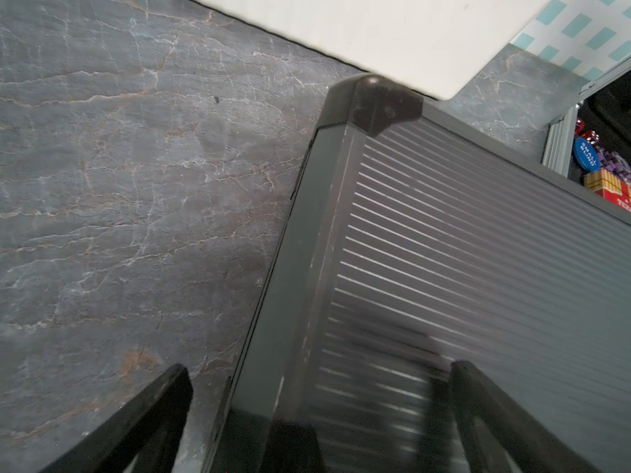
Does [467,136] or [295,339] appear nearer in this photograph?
[295,339]

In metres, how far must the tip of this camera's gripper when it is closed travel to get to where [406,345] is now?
0.035

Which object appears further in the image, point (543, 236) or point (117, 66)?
point (117, 66)

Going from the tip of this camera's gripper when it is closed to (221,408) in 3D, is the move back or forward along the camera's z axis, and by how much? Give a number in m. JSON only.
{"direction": "forward", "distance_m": 0.057}

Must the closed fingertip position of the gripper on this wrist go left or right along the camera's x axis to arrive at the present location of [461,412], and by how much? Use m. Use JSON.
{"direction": "right", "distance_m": 0.048}

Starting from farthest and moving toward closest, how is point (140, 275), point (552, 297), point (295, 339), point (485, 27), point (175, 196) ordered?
point (485, 27), point (175, 196), point (140, 275), point (552, 297), point (295, 339)

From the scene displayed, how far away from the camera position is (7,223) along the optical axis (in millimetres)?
153

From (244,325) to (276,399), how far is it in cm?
9.7

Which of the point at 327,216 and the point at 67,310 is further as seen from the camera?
the point at 67,310

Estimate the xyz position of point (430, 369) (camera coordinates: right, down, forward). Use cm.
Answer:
(4.3, 4.7, 10.1)

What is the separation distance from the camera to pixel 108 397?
5.64 inches

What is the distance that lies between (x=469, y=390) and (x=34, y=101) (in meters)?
0.286

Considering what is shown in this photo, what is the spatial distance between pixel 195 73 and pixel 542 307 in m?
0.281

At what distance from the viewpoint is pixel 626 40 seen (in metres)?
0.438

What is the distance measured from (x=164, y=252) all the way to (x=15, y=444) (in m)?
0.103

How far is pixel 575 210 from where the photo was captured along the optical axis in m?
0.160

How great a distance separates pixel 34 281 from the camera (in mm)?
149

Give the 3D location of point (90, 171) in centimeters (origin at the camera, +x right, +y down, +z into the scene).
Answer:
(-14.7, -4.0, 17.4)

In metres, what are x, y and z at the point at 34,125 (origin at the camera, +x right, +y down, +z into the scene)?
(-0.183, -0.067, 0.172)

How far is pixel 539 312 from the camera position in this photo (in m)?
0.127

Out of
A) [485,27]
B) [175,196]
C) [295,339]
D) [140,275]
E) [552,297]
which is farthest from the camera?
[485,27]

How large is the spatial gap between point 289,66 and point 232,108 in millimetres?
78

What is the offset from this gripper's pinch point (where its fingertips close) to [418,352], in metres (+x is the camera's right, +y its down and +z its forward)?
(0.038, -0.007, 0.005)

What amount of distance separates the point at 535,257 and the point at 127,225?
239mm

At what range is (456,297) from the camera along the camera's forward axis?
0.115m

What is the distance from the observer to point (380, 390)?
9.3 centimetres

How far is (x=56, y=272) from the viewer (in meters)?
0.153
